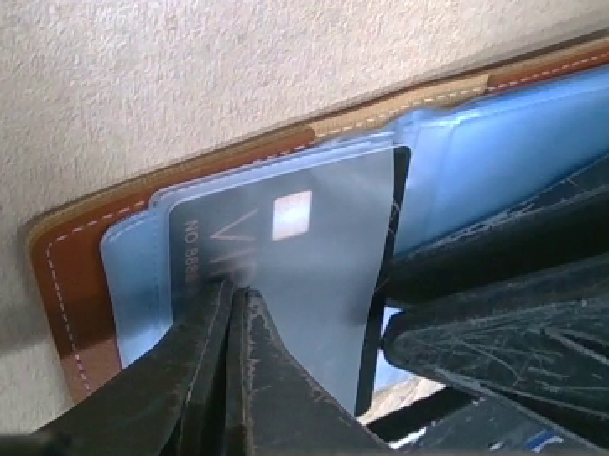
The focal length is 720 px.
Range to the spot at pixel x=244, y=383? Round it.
The camera is 9 cm from the spot at pixel x=244, y=383.

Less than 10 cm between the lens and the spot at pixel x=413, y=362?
no

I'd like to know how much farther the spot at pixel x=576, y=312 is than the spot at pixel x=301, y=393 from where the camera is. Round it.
Something like 6 cm.

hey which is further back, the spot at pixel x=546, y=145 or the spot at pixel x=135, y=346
The spot at pixel x=546, y=145, by depth.

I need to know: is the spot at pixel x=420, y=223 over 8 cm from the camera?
yes

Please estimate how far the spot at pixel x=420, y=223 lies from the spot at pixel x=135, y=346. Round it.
Around 7 cm.

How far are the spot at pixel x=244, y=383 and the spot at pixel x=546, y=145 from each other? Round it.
Straight line: 11 cm.

